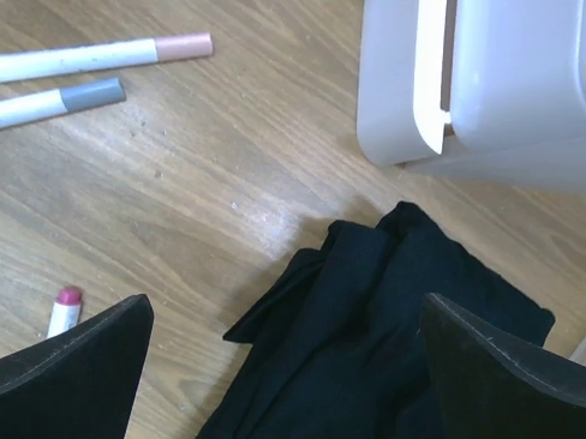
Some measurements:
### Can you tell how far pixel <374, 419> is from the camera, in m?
0.266 m.

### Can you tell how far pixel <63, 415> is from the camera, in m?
0.095 m.

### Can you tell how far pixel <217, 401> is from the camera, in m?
0.280 m.

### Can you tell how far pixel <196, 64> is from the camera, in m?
0.273 m.

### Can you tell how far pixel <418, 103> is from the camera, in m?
0.224 m.

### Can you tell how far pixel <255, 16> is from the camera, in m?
0.281 m.

